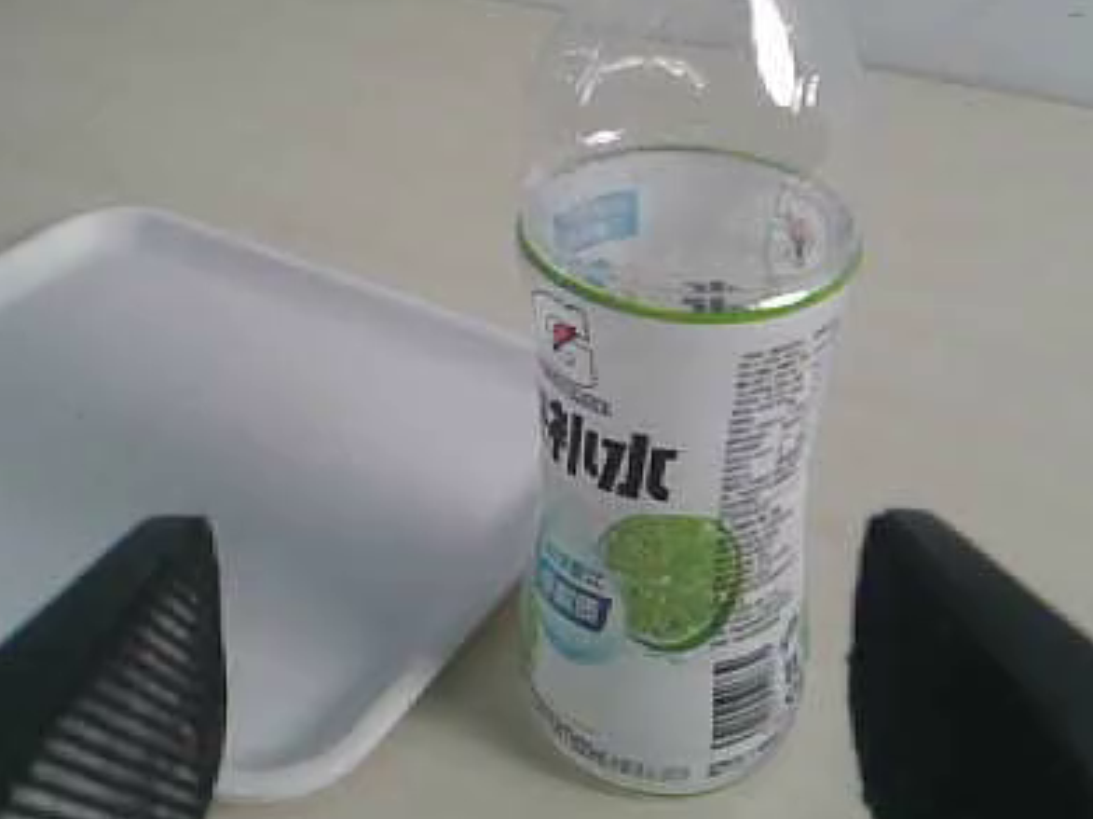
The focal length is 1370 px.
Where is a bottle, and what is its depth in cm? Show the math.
Location: (683, 367)
Edges: (527, 284), (854, 279)
Size in pixels = sqrt((854 - 527)^2 + (284 - 279)^2) = 327 px
Real size: about 6.3 cm
Distance from the camera = focal length * real size / size in pixels = 1370 * 6.3 / 327 = 26.4 cm
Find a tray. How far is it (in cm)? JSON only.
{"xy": [57, 426], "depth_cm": 44.7}
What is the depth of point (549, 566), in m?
0.31
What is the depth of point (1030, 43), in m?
0.64
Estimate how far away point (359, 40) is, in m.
0.70
